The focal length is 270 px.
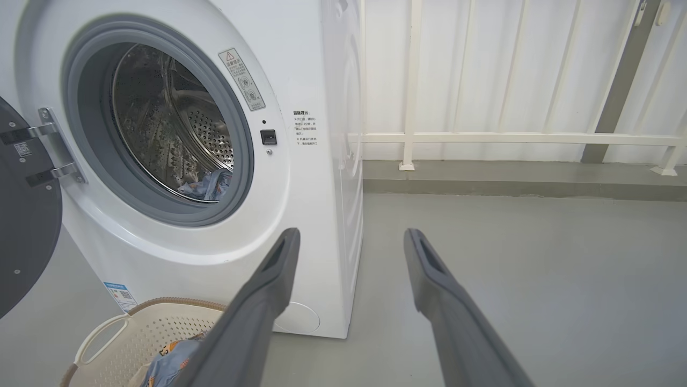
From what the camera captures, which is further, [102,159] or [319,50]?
[102,159]

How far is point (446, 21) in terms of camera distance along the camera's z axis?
93.5 cm

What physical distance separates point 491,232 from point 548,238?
6.52 inches

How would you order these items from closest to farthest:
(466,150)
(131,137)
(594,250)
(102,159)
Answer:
(102,159), (131,137), (594,250), (466,150)

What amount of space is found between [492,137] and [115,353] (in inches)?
51.06

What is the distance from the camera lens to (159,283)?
547 mm

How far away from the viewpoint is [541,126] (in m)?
1.067

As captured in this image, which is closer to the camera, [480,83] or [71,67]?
[71,67]

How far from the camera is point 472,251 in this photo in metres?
0.787

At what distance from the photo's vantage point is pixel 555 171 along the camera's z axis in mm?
1081

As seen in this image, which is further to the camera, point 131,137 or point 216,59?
point 131,137

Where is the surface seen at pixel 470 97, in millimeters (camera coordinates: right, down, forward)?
(512, -386, 1047)

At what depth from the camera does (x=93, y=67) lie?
0.383 m

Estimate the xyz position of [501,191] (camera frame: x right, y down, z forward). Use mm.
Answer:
(636, -6, 1051)

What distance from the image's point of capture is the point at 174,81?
0.687 metres

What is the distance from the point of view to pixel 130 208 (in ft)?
1.585

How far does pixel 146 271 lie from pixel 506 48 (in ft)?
4.272

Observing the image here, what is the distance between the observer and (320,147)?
353 mm

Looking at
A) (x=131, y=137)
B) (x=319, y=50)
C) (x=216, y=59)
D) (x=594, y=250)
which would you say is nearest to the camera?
(x=319, y=50)

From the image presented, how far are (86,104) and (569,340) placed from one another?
1.008 metres

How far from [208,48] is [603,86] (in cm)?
136.4

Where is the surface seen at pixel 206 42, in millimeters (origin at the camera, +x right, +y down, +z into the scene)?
(-173, -190, 326)

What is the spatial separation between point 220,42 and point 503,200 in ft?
3.502
